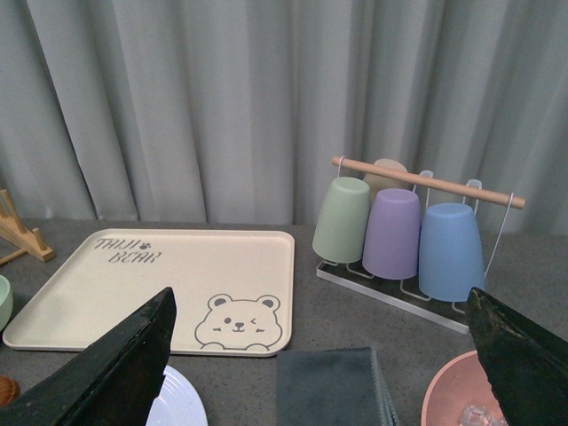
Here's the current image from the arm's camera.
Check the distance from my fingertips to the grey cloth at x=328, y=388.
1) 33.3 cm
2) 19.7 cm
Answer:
1)
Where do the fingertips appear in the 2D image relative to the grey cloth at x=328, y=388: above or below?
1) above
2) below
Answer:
1)
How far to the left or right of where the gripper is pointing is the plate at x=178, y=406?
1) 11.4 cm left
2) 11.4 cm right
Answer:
1)
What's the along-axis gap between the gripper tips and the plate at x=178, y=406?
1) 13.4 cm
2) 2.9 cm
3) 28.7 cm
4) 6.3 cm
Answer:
1)
